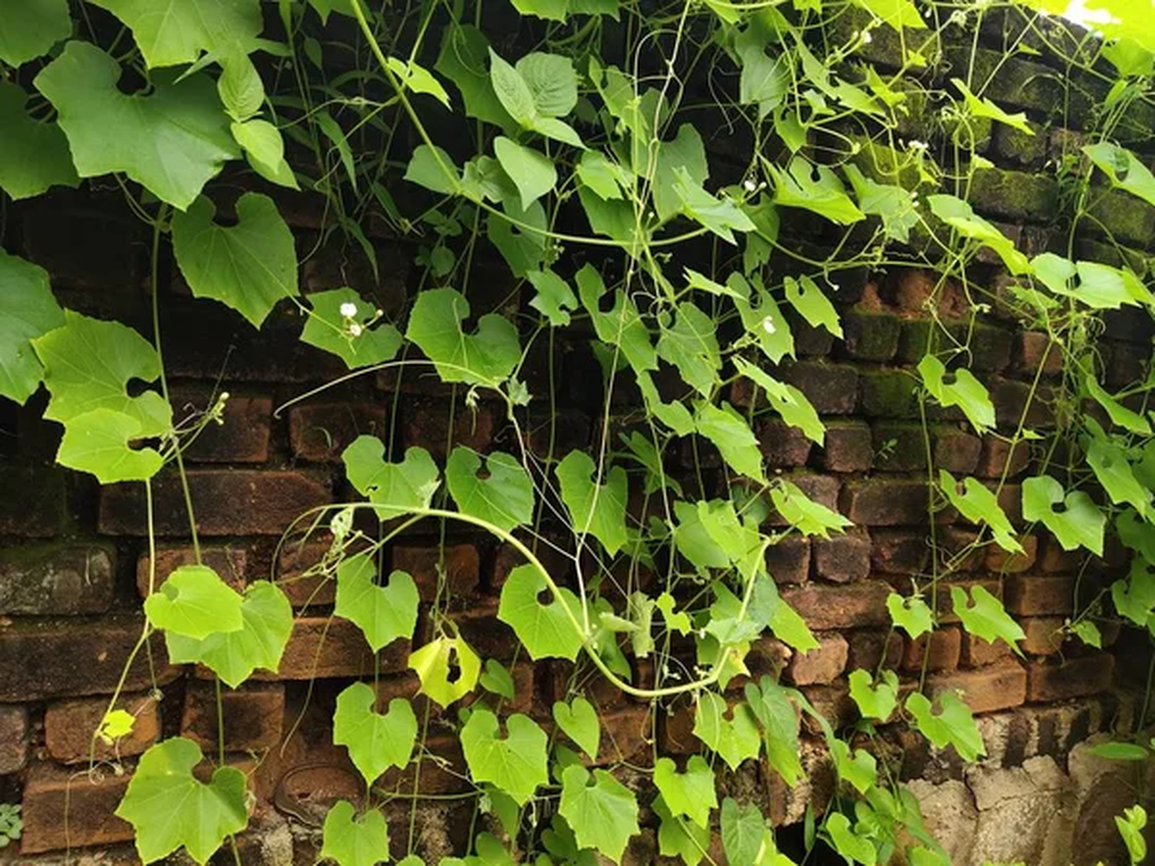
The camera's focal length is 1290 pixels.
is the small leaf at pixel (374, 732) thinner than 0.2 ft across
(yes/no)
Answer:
no
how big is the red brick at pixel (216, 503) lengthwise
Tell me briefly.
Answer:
Probably 0.7 ft.
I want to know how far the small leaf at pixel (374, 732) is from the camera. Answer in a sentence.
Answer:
I'd say 4.1 ft.
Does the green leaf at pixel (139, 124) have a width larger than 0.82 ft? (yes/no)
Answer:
no
